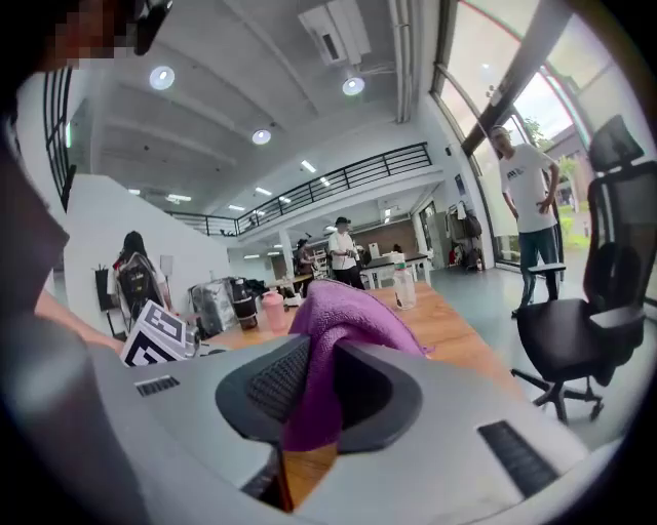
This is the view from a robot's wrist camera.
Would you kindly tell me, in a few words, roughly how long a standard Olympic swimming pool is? About 50 metres
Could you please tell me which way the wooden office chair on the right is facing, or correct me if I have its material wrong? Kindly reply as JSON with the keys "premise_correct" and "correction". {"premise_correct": false, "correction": "The office chair on the right is not wooden; it is a black swivel chair with a mesh back and a padded seat."}
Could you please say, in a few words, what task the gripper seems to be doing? Picking up or handling a cloth
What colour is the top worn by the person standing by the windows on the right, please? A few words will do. White
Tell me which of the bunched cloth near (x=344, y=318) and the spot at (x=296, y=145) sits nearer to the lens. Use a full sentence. When the bunched cloth near (x=344, y=318) and the spot at (x=296, y=145) are compared by distance to the camera, the closer is the bunched cloth near (x=344, y=318).
